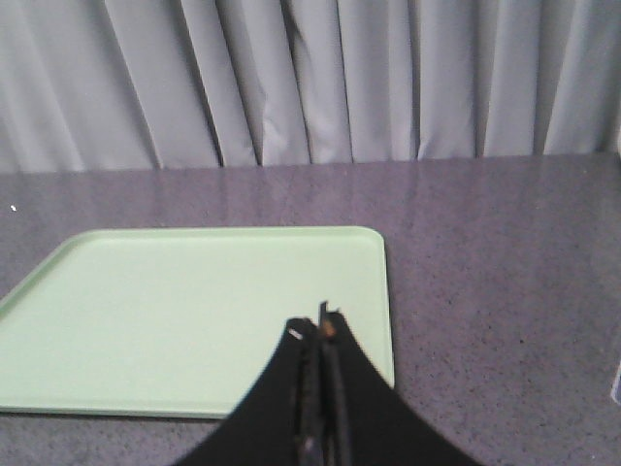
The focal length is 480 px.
depth from camera for the surface at 223,228
[centimetres] Just the number. 57.2
Which one is closer up, the surface at 473,343 or the surface at 375,107? surface at 473,343
The surface at 131,317 — depth (centimetres)? Just the number. 45.4
At what distance from the camera does the surface at 50,326 appear (centimetres)? Just the number. 45.7
